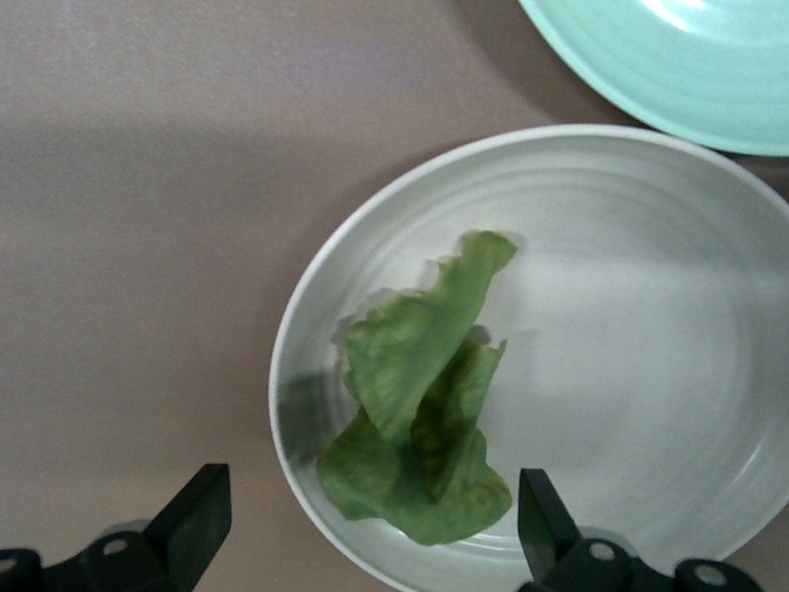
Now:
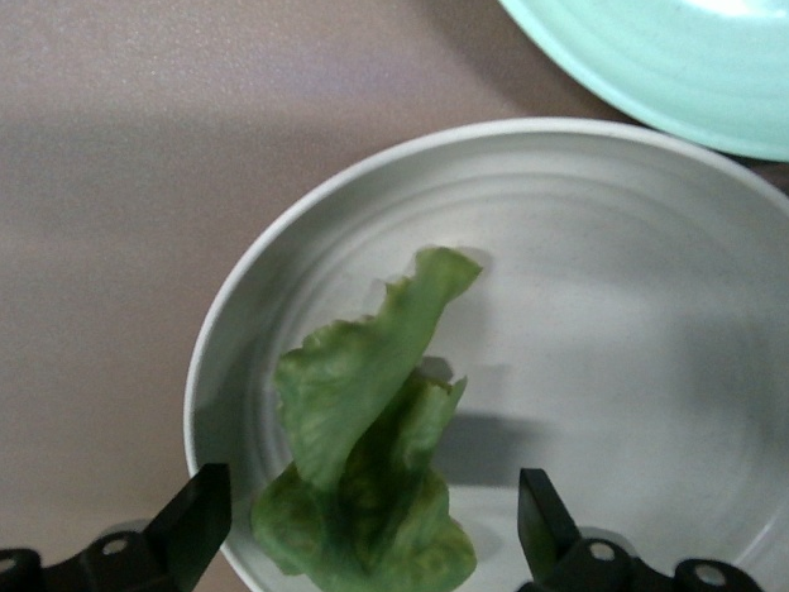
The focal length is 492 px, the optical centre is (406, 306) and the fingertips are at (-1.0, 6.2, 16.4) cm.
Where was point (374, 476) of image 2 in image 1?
[433, 423]
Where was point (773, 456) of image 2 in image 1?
[756, 400]
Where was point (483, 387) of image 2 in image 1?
[518, 349]
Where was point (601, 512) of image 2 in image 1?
[615, 456]
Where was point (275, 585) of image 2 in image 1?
[339, 527]
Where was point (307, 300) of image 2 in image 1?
[368, 280]
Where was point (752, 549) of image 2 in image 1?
[741, 477]
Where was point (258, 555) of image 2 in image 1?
[325, 502]
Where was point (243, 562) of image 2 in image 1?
[314, 507]
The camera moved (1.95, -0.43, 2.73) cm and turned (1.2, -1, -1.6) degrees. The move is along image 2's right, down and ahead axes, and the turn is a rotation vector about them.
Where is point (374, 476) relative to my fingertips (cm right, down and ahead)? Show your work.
Same point in image 1: (433, 423)
Lens distortion: small
Without the rotation = (433, 423) rotated by (-1.2, 1, 1.6) degrees = (438, 435)
Parallax in x = 438 - 374 = 64 px
Pixels from centre = 438 - 406 = 32 px
Depth = (focal length × move right - pixels from centre × move ahead) / parallax = (492 × 1.95 - 32 × 2.73) / 64 = (959.4 - 87.36) / 64 = 872.04 / 64 = 13.6 cm
Right of the camera = (x - centre x) × depth / focal length = (374 - 406) × 13.6 / 492 = -0.9 cm
Down from the camera = (y - centre y) × depth / focal length = (476 - 306) × 13.6 / 492 = 4.7 cm
Offset = (right, down, depth) - fingertips = (-0.9, 4.7, 13.6) - (-1.0, 6.2, 16.4) = (0.1, -1.5, -2.8) cm
Between the fingers? maybe
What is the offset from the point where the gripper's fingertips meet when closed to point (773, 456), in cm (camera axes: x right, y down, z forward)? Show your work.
Same point in image 1: (756, 400)
Lens distortion: small
Without the rotation = (756, 400) rotated by (-1.2, 1, 1.6) degrees = (768, 422)
Parallax in y = 422 - 456 = -34 px
Pixels from centre = 422 - 306 = 116 px
Depth = (focal length × move down - pixels from centre × move ahead) / parallax = (492 × (-0.43) - 116 × 2.73) / (-34) = (-211.56 - 316.68) / (-34) = -528.24 / (-34) = 15.5 cm
Right of the camera ≈ 11.7 cm
Down from the camera ≈ 4.8 cm
Offset = (right, down, depth) - fingertips = (11.7, 4.8, 15.5) - (-1.0, 6.2, 16.4) = (12.7, -1.4, -0.9) cm
Between the fingers? no
